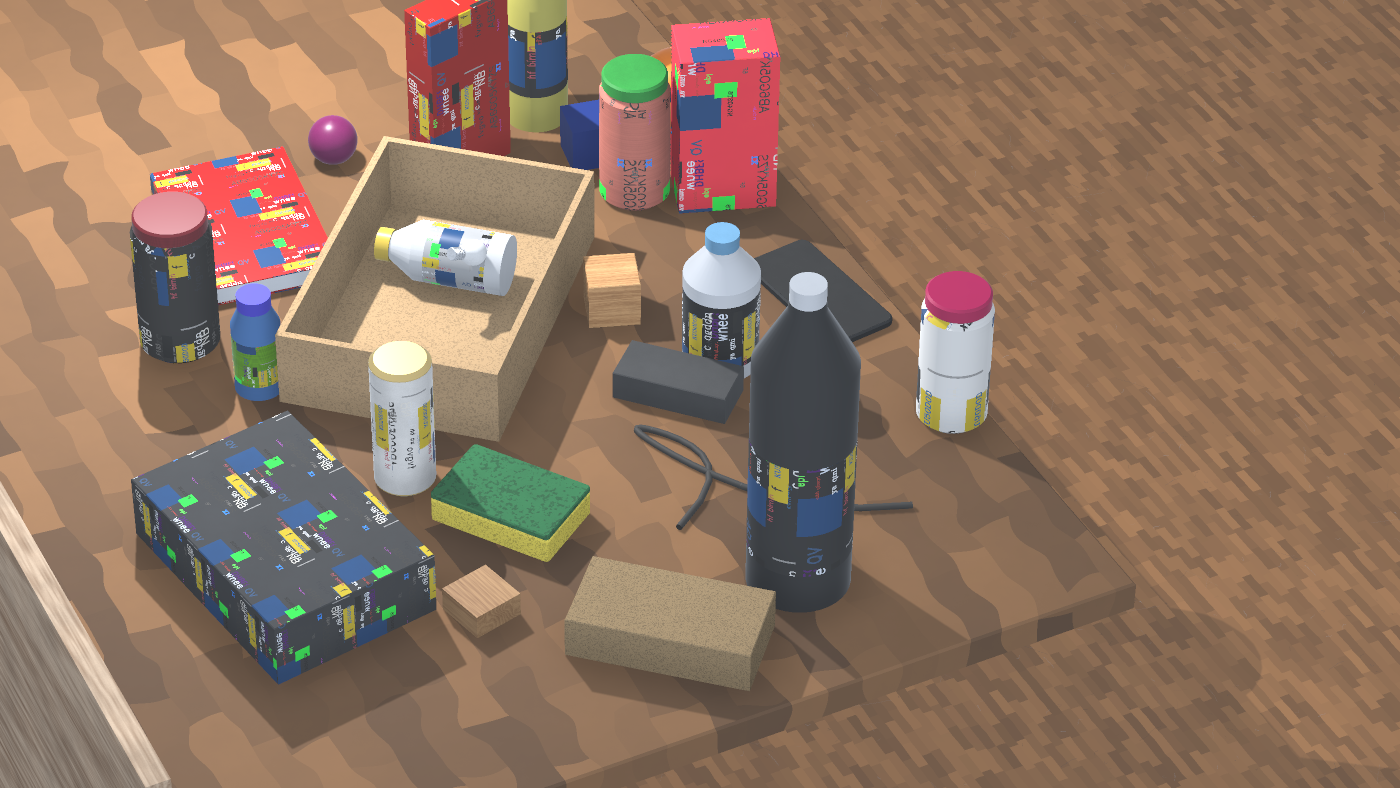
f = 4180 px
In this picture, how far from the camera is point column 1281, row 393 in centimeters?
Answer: Close to 473 cm.
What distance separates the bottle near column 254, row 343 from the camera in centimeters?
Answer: Close to 361 cm.
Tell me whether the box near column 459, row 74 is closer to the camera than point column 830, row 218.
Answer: yes
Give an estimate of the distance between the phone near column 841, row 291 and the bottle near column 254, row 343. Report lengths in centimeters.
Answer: ~54 cm
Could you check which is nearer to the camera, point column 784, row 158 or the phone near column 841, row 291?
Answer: the phone near column 841, row 291
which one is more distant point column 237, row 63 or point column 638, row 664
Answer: It would be point column 237, row 63.
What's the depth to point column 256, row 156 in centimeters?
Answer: Point column 256, row 156 sits about 389 cm away.
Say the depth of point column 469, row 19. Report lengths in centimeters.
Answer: Estimated at 380 cm.
